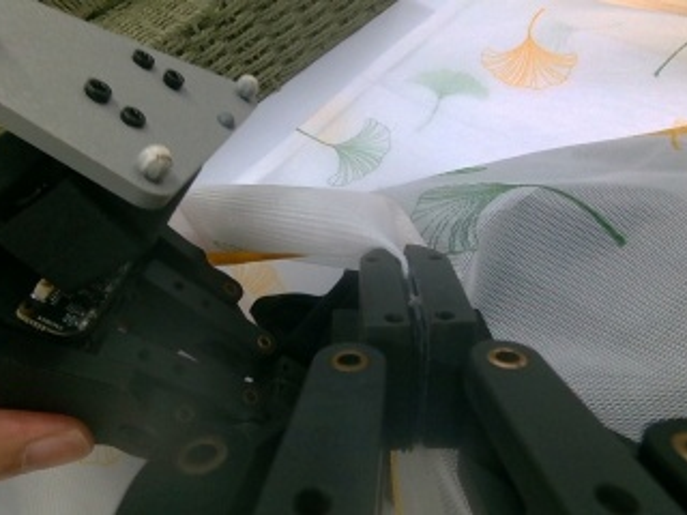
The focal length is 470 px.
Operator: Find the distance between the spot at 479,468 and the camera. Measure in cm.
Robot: About 6.9 cm from the camera.
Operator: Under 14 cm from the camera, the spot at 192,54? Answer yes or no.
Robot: no
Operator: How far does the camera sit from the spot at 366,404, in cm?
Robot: The depth is 6.1 cm.
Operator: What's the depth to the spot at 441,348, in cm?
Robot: It's about 8.1 cm away.
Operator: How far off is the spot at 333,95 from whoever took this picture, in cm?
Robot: About 32.1 cm from the camera.
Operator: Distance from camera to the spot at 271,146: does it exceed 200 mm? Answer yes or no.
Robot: yes
